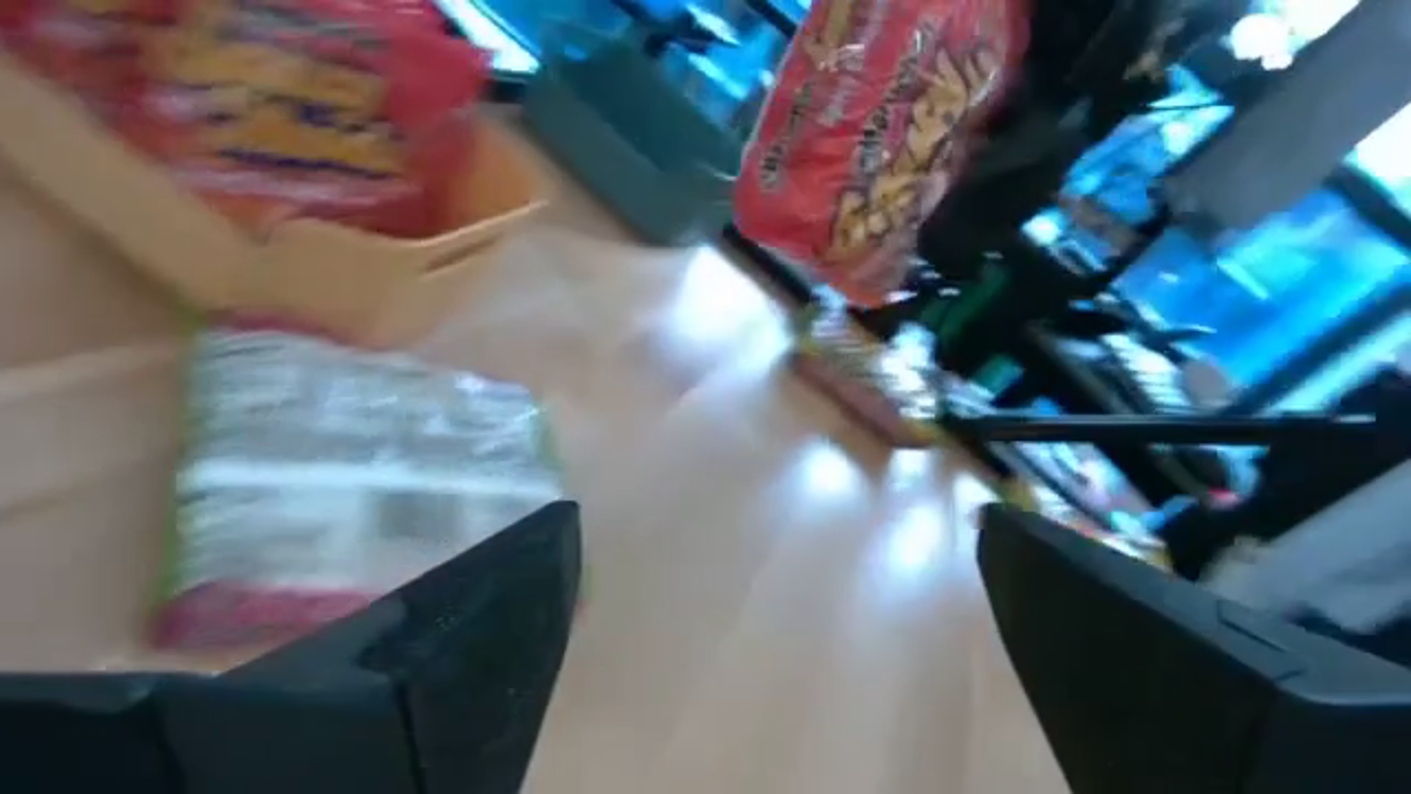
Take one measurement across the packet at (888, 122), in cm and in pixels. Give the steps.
True span: about 7.9 cm
Edge pixels: (782, 64), (961, 163)
Span in the image = sqrt((961 - 782)^2 + (163 - 64)^2) = 205 px
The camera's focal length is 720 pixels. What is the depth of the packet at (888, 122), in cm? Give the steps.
Depth = focal length * true span / span in the image = 720 * 7.9 / 205 = 27.7 cm
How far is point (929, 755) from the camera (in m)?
0.35
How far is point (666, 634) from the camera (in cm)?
30.4
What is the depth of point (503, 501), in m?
0.26
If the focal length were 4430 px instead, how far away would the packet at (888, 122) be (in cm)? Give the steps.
Depth = focal length * true span / span in the image = 4430 * 7.9 / 205 = 170.7 cm
